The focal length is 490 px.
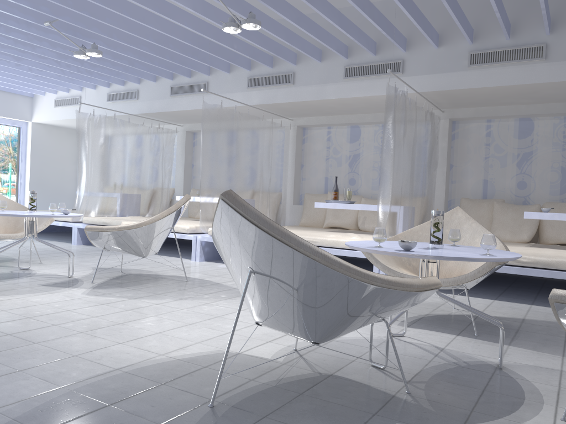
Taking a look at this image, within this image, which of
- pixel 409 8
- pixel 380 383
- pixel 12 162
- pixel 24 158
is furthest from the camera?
pixel 12 162

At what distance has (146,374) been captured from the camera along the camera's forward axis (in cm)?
198

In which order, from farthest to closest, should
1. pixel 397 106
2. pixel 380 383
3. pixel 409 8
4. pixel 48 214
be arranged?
1. pixel 397 106
2. pixel 409 8
3. pixel 48 214
4. pixel 380 383

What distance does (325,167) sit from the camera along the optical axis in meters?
7.26

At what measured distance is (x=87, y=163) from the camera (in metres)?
6.86

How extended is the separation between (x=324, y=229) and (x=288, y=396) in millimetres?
4559

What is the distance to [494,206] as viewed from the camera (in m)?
5.72

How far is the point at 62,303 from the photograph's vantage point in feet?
10.4

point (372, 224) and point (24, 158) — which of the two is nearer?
point (372, 224)

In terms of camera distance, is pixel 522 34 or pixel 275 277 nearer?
pixel 275 277

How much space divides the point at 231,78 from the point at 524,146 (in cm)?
382

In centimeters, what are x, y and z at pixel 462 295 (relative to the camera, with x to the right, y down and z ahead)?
(156, 72, 424)

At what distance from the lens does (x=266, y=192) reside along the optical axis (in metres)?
6.82

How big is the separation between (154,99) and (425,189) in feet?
14.0

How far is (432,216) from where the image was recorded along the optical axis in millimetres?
2419

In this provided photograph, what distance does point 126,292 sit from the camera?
3647 millimetres

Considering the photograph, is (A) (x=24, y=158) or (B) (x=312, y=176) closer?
(B) (x=312, y=176)

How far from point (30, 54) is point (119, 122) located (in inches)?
57.1

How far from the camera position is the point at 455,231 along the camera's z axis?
2.62 metres

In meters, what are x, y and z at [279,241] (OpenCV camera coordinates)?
(-0.01, 0.10, 1.62)

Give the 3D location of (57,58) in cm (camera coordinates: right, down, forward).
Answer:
(-295, -200, 641)

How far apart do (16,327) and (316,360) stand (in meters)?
1.58

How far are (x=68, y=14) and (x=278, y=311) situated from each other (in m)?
4.51
